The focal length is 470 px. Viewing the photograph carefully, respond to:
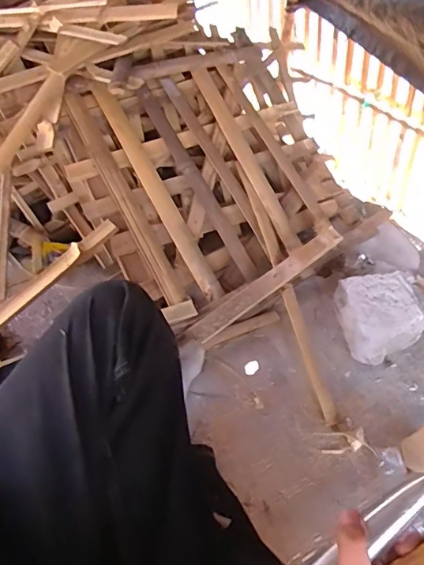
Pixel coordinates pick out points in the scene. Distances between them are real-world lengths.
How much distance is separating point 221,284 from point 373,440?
341mm

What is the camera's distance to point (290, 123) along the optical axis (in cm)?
100.3

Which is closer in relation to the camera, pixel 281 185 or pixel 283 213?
pixel 283 213

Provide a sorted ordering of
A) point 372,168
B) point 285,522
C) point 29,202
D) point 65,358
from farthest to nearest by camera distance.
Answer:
point 372,168
point 29,202
point 285,522
point 65,358

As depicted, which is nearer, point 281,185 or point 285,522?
point 285,522

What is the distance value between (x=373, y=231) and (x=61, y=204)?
23.48 inches

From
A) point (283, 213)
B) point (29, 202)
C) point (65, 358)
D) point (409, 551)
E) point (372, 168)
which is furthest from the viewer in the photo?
point (372, 168)

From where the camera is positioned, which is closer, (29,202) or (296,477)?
(296,477)

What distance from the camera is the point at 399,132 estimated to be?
1.751 m

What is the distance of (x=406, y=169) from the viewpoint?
1839 mm

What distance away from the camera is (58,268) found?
2.582 feet

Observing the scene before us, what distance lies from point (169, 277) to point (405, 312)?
386 mm

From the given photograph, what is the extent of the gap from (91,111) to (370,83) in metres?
1.283

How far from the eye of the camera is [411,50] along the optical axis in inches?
53.68

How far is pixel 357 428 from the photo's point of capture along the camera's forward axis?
27.37 inches

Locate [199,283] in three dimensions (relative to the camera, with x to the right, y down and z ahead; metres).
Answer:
(-0.018, -0.002, 0.799)

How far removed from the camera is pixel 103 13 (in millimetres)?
847

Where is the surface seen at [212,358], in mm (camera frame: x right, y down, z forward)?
(3, 118, 773)

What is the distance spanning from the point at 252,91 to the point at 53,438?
32.50 inches

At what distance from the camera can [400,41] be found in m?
1.380

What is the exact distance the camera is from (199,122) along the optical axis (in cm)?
94.9

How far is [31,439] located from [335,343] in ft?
1.599

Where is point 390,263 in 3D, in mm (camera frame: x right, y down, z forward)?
(357, -42, 916)
